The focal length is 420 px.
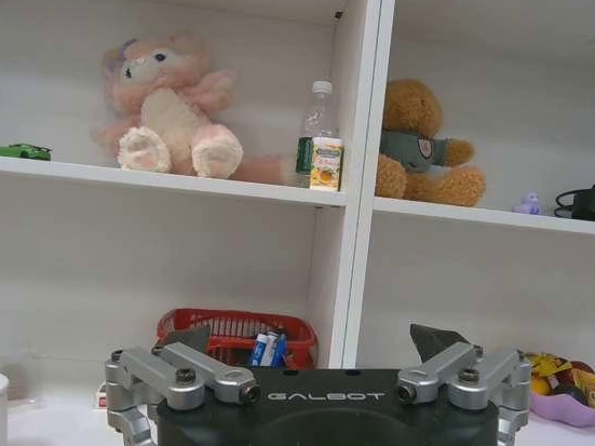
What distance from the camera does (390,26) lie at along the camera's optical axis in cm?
58.4

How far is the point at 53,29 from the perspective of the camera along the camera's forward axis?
0.75 meters

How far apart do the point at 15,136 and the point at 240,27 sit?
450 mm

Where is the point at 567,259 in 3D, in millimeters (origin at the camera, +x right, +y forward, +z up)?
(566, 890, -77)

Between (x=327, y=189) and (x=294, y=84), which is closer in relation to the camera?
(x=327, y=189)

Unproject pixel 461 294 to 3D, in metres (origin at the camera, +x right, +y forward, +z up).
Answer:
(0.334, 0.862, -0.146)

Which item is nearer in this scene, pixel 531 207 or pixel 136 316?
pixel 531 207

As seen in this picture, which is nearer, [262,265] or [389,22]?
[389,22]

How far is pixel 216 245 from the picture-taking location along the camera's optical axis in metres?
0.80

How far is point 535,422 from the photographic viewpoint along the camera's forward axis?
0.71 metres

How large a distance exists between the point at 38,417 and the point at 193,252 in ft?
1.15

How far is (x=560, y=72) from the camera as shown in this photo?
873 mm

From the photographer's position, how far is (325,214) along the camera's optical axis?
723 millimetres

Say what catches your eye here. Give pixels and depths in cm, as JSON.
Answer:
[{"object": "bottle", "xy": [320, 113], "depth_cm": 67.4}, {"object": "red basket", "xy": [233, 327], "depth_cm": 79.5}, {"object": "tiny green toy car", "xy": [18, 151], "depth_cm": 56.8}]

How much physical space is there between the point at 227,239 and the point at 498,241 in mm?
548

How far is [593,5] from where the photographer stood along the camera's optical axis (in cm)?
65.5

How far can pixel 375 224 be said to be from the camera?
0.83m

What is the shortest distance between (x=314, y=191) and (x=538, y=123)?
578 millimetres
